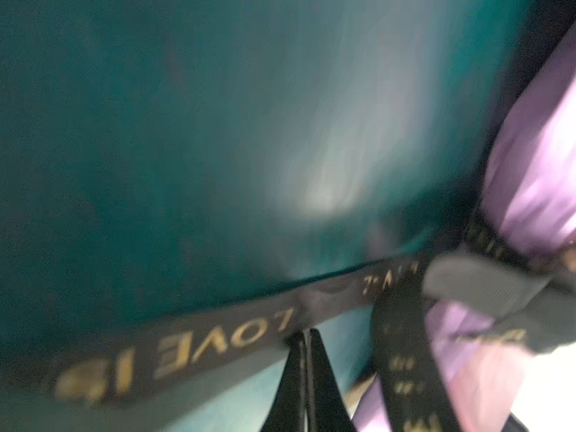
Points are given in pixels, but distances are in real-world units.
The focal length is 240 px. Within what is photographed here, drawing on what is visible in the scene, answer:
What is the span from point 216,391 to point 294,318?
33mm

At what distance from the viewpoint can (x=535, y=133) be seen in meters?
0.086

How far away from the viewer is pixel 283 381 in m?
0.072

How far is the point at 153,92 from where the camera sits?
3.5 centimetres

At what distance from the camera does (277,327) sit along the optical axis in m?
0.082

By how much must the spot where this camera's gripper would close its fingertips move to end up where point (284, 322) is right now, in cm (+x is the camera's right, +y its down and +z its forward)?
(-0.7, -1.6, -1.2)

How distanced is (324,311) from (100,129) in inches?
3.42

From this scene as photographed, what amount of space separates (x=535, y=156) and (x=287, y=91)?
11.0 cm

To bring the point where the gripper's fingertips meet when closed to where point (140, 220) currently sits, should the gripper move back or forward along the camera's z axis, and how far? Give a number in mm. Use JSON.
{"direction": "back", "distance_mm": 52}

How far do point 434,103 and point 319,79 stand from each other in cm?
4.4

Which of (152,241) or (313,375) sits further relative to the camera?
(313,375)

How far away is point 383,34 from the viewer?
0.162ft

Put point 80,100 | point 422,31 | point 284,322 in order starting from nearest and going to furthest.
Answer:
1. point 80,100
2. point 422,31
3. point 284,322

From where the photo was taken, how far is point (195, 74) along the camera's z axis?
0.036 metres

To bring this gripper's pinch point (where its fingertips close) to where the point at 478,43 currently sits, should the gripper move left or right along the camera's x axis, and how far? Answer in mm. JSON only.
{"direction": "right", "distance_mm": 49}

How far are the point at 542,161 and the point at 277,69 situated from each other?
115 mm

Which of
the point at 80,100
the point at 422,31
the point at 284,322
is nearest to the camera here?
the point at 80,100

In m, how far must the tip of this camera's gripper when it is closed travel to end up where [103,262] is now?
0.076

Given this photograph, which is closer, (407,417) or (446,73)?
(446,73)

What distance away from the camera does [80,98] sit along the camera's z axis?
0.032 metres

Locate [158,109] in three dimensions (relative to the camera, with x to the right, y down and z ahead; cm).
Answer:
(-1.9, -1.4, 3.7)

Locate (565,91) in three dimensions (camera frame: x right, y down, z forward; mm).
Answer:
(96, -40, 76)

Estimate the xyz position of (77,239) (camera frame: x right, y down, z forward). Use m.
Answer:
(-0.032, 0.003, 0.039)

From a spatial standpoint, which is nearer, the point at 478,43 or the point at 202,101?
the point at 202,101

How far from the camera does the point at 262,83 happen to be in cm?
4.2

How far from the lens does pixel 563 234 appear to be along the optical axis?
0.103m

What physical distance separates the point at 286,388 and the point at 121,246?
0.183 feet
